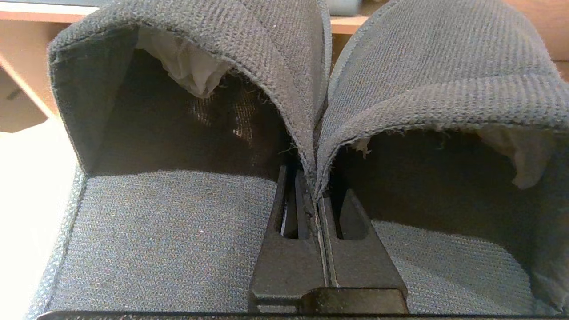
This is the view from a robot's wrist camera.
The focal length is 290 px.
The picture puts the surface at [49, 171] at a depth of 80.8cm.
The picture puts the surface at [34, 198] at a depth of 76.5cm.
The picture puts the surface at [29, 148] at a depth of 83.8cm.
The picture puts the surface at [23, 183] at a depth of 78.6cm.
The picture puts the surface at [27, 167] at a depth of 81.3cm.
